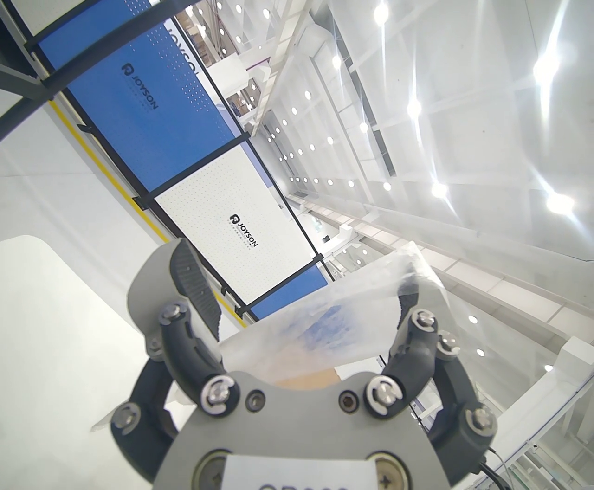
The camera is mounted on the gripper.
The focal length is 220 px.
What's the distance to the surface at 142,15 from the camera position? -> approximately 30 cm
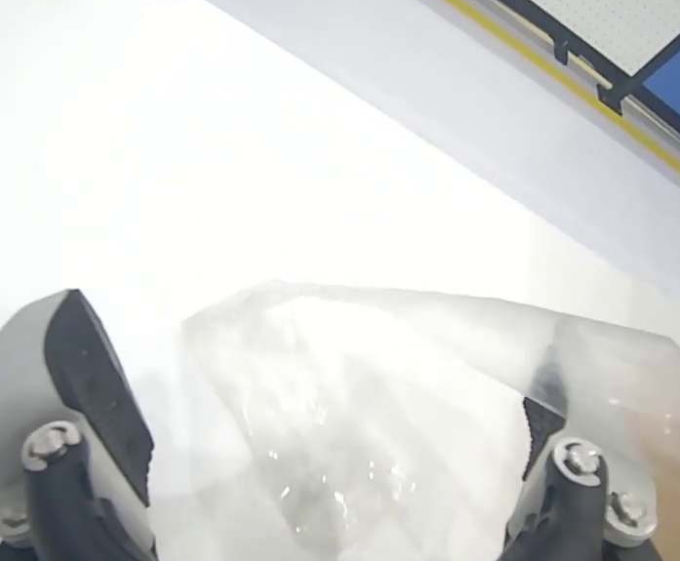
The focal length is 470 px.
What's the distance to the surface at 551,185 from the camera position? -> approximately 158 cm
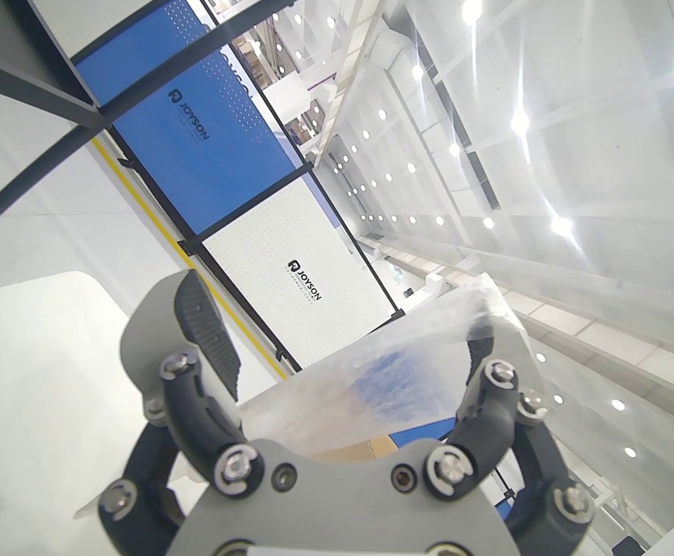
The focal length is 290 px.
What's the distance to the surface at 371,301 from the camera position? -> approximately 249 cm
